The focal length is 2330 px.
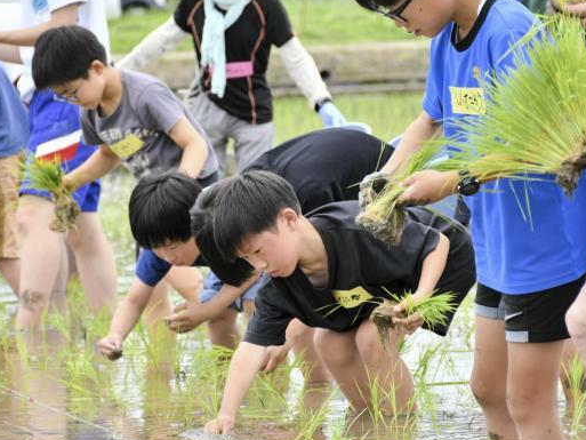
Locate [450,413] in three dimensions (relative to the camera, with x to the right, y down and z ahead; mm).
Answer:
(497, 609, 7363)

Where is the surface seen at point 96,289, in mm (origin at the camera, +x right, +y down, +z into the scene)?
(-836, 297, 9904)

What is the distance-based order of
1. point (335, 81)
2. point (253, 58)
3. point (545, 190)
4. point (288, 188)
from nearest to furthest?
point (545, 190) < point (288, 188) < point (253, 58) < point (335, 81)

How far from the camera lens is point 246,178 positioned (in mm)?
6391

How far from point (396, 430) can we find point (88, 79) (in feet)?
8.44

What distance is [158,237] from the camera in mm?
7362

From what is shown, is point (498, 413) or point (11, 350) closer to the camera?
point (498, 413)

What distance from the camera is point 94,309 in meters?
9.96

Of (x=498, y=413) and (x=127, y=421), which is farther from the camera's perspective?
(x=127, y=421)

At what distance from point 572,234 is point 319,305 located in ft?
4.48

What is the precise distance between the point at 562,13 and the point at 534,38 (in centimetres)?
15

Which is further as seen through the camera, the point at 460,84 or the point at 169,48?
the point at 169,48

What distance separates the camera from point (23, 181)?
386 inches

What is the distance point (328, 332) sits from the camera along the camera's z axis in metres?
7.05

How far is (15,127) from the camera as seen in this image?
35.1ft

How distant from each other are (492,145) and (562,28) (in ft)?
0.98

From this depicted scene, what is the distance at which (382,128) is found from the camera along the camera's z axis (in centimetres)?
1817

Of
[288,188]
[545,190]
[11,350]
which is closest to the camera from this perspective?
[545,190]

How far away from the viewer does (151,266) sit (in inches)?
312

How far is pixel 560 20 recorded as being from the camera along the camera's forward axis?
512 centimetres

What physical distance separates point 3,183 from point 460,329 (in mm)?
2343

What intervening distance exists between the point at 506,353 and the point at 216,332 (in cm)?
263

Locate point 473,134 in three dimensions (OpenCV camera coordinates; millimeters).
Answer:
(406, -193, 5251)
